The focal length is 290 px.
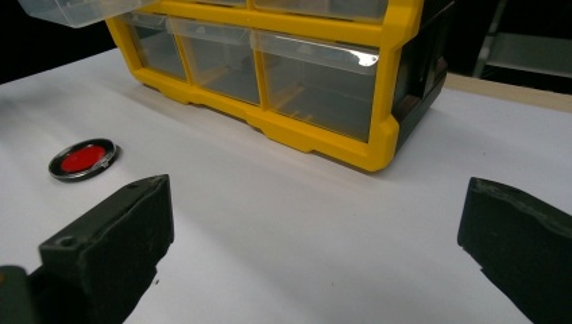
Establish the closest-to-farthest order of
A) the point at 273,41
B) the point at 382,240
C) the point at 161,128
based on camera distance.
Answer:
the point at 382,240 < the point at 273,41 < the point at 161,128

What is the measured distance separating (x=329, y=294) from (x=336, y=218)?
0.194ft

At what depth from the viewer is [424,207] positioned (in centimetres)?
22.1

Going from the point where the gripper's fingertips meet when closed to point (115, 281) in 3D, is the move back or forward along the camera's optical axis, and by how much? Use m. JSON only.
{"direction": "back", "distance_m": 0.049}

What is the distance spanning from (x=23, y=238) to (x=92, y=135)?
14.3 cm

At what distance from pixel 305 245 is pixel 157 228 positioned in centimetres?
14.1

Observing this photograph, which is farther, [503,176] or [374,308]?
[503,176]

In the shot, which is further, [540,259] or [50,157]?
[50,157]

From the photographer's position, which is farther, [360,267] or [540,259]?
[360,267]

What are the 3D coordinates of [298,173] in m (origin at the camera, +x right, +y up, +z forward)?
(0.012, -0.009, 0.261)

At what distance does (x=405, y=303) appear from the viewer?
170 mm

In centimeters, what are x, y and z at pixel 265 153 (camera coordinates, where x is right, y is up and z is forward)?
(-1.9, 1.0, 28.8)

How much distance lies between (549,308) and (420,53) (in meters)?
0.21

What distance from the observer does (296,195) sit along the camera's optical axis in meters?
0.24

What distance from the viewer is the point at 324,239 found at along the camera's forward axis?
0.21m

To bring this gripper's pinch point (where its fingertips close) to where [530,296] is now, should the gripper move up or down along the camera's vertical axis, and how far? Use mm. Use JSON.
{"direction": "down", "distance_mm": 23}

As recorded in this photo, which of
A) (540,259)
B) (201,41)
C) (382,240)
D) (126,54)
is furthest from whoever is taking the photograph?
(126,54)

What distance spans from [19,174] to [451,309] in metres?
0.39

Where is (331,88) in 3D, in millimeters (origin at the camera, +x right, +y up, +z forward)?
(38, 60, 238)

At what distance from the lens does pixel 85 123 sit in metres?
0.36

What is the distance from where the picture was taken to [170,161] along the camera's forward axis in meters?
0.29

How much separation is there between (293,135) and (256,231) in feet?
0.33

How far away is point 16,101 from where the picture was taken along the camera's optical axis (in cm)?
42.6

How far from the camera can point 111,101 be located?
40.2 centimetres

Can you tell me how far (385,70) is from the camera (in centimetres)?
19.1

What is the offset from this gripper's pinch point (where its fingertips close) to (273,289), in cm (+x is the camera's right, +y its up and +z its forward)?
(-1.6, -7.1, 7.1)

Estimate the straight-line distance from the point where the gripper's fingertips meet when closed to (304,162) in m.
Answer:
0.16
